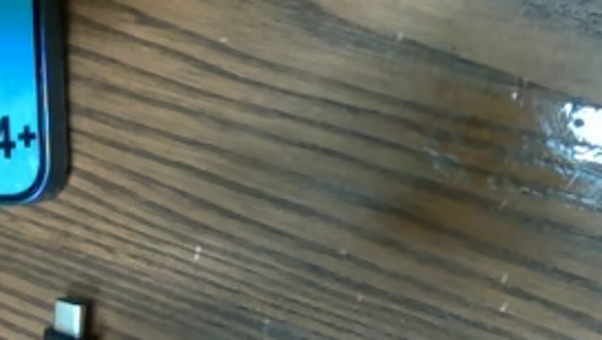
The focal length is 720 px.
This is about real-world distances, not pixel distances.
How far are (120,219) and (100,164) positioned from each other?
0.041ft

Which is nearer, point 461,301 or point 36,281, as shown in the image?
point 461,301

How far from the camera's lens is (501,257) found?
0.13m

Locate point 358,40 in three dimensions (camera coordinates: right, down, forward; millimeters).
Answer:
(11, -24, 139)

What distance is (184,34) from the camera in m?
0.15

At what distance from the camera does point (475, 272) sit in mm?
134

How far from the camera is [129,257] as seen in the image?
15.1cm

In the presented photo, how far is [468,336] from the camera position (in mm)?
135

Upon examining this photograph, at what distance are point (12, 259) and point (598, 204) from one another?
122 millimetres

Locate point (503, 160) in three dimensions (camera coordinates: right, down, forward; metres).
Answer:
(0.037, -0.002, 0.133)

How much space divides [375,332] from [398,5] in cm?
6.2

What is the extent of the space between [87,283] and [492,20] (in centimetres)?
9.9

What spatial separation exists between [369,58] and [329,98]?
0.01 m

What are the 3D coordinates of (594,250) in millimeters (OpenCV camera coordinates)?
(52, 15, 129)

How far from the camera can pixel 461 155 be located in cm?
13.5

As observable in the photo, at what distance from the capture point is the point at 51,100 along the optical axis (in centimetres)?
14.9

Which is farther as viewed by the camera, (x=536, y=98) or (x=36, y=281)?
(x=36, y=281)

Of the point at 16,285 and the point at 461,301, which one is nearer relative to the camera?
the point at 461,301

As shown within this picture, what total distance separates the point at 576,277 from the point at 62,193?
0.347 feet

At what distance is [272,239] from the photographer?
0.471 feet

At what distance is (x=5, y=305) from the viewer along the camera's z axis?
0.16 m
